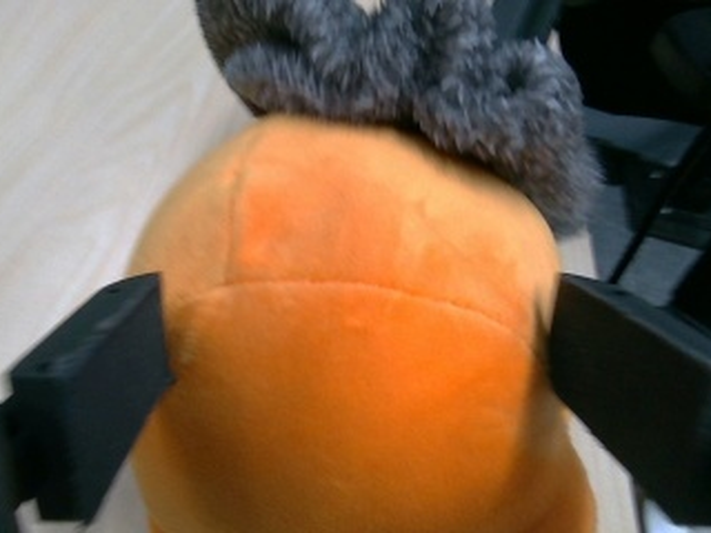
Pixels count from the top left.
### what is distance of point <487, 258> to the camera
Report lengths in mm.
~97 mm

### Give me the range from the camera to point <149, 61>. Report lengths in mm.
~288 mm

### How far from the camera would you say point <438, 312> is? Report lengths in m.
~0.086 m

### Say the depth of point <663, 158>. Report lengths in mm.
~1442 mm

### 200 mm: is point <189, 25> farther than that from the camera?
Yes

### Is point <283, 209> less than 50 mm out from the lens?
No

